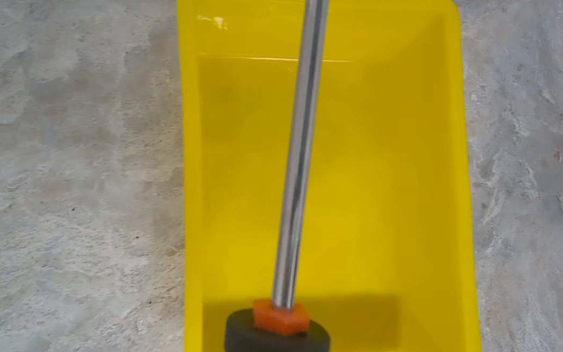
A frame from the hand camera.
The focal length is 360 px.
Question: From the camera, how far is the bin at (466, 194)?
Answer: Roughly 23.9 cm.

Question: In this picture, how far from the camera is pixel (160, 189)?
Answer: I'd estimate 25.9 cm.

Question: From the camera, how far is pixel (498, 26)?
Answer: Close to 33.8 cm.

